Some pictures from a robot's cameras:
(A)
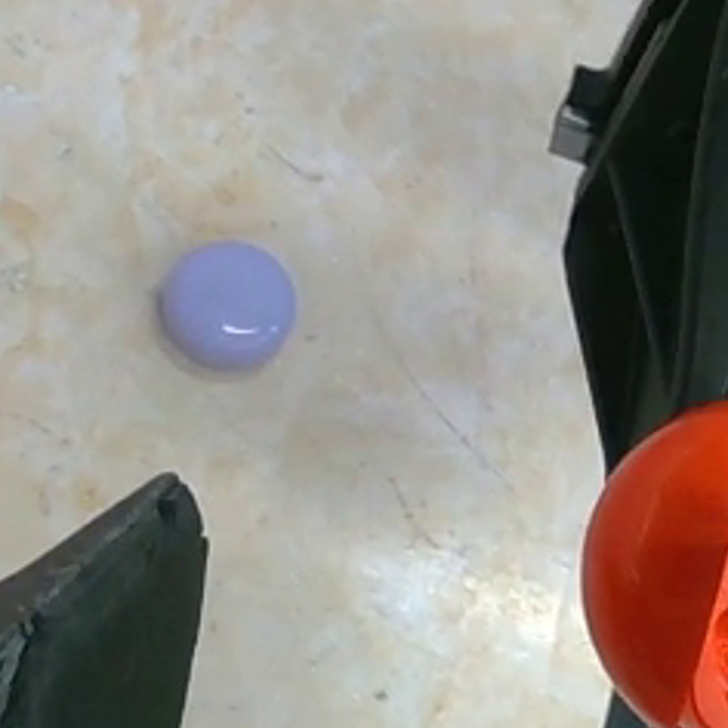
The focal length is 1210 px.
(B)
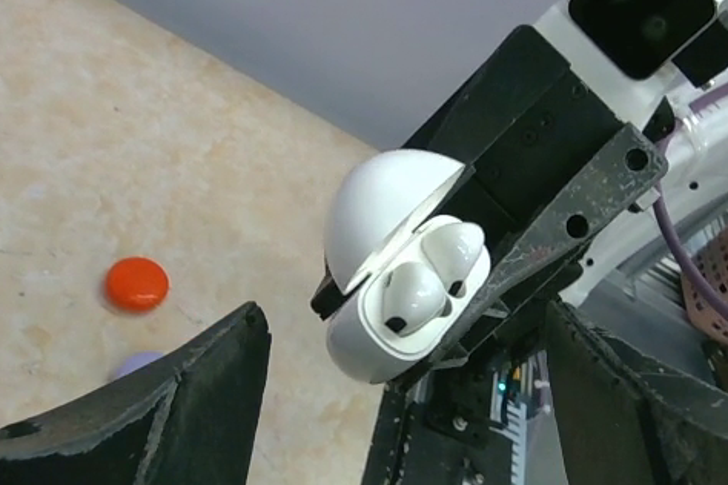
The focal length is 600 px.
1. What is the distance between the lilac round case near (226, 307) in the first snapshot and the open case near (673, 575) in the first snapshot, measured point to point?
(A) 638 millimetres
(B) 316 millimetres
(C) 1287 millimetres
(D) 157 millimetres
(B) 316 millimetres
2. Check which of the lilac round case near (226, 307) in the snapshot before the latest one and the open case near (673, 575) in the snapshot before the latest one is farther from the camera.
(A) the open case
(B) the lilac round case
(B) the lilac round case
